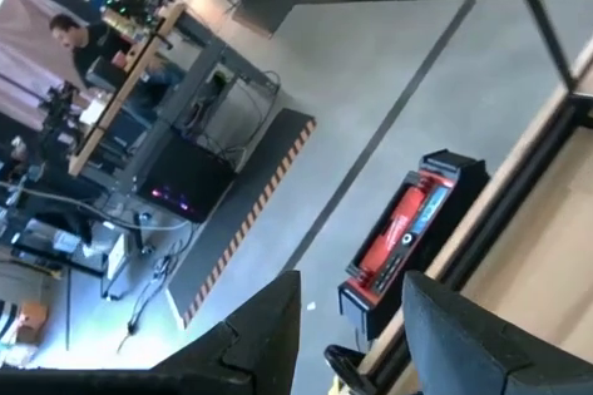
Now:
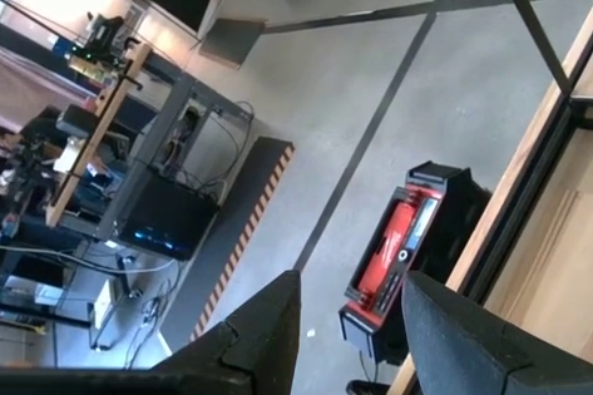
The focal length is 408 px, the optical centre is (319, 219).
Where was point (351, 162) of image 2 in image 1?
[371, 143]
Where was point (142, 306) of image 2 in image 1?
[153, 262]
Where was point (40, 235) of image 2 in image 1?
[63, 183]
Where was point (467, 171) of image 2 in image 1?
[481, 162]
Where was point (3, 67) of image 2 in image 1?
[40, 13]
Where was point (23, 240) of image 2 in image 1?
[46, 185]
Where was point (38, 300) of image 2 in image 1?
[56, 245]
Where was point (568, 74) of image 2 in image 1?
[575, 71]
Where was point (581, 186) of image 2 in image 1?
[572, 184]
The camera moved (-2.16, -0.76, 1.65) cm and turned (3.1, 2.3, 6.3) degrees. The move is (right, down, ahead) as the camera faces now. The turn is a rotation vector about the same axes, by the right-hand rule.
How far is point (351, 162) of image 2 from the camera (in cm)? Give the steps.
Match in image 1: (371, 143)
Lens distortion: small
With the camera's turn undone = (371, 143) rotated by (-3.1, -2.3, -6.3) degrees = (347, 162)
Disparity in x = 347 - 351 = -4 px, too small to triangulate
Depth ≈ 203.9 cm
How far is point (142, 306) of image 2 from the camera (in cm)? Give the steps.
Match in image 1: (153, 262)
Lens distortion: small
With the camera's turn undone = (153, 262) rotated by (-3.1, -2.3, -6.3) degrees = (139, 305)
Disparity in x = 139 - 142 = -3 px, too small to triangulate
Depth ≈ 328.2 cm
